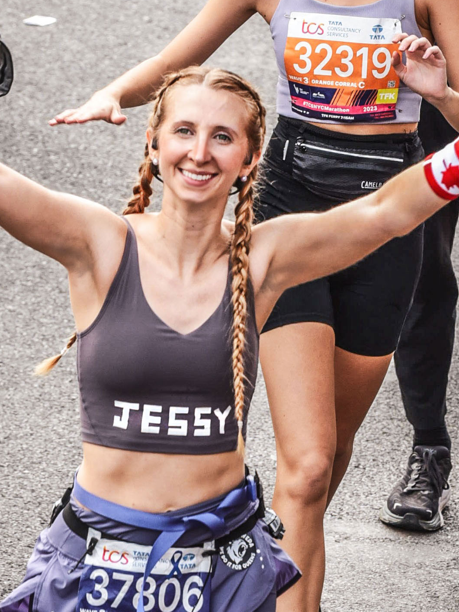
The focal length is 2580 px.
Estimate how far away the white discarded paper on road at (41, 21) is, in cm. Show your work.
Opposite edges: (24, 19), (55, 22)
Real span ≈ 23.3 cm
Apparent span = sqrt((55 - 24)^2 + (22 - 19)^2) = 31 px
Depth = focal length * real span / apparent span = 2580 * 23.3 / 31 = 1939.2 cm
